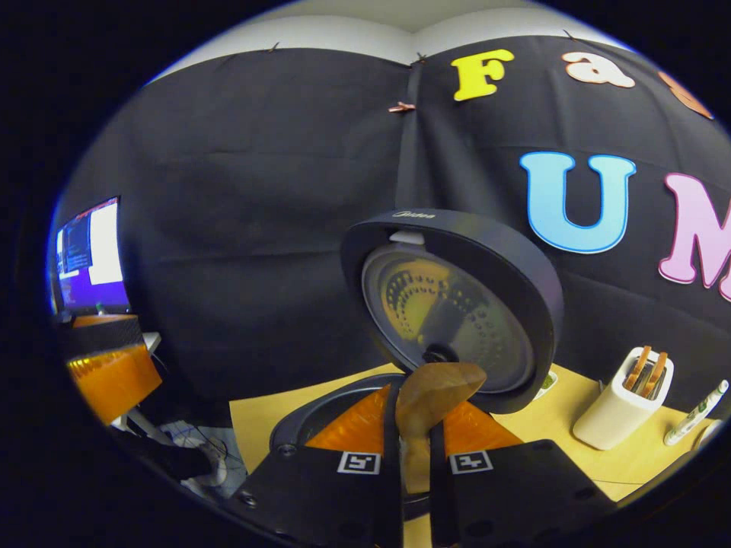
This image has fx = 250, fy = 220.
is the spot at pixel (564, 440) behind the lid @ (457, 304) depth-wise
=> Yes.
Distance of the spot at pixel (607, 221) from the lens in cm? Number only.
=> 36.5
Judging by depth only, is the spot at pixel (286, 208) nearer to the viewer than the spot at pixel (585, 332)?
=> No.
